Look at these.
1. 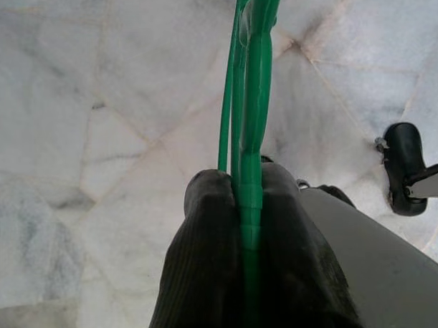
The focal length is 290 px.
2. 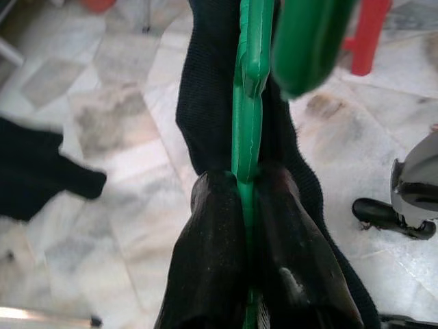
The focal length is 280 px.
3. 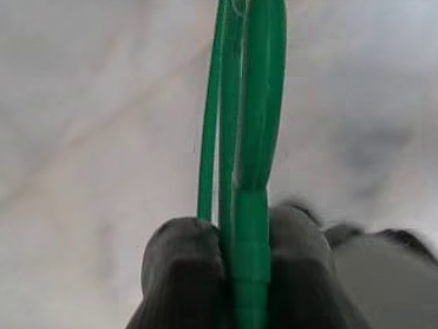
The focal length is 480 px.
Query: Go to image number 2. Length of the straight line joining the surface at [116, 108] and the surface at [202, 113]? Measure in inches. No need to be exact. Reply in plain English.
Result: Estimated: 42 in.
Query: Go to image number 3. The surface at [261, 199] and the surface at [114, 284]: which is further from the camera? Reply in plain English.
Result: My answer is the surface at [114, 284].
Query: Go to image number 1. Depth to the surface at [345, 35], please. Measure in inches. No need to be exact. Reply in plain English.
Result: Maybe 23 in.
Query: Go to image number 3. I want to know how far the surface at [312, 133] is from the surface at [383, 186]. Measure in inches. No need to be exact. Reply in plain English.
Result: 4 in or so.
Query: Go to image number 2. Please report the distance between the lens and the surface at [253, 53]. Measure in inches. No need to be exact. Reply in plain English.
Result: That's 3 in.
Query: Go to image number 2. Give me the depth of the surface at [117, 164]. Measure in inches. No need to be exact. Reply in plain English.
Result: Close to 39 in.
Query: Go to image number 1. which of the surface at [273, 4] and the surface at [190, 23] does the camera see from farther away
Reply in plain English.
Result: I'd go with the surface at [190, 23].
